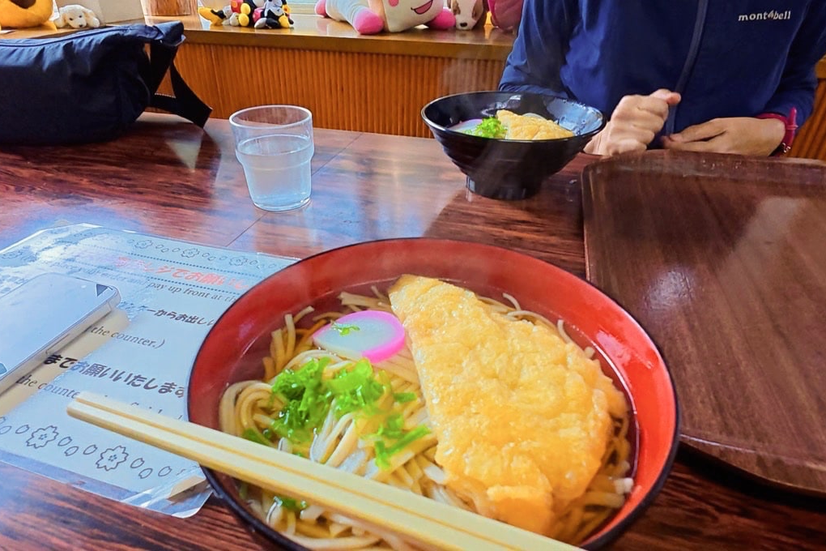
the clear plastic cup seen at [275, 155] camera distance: 56.7 centimetres
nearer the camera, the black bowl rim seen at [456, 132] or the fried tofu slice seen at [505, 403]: the fried tofu slice
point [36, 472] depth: 32.6 centimetres
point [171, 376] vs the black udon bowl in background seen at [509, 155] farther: the black udon bowl in background seen at [509, 155]
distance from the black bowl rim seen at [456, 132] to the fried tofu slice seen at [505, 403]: 27.6 centimetres
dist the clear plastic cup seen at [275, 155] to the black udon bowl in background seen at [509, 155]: 20.3 centimetres
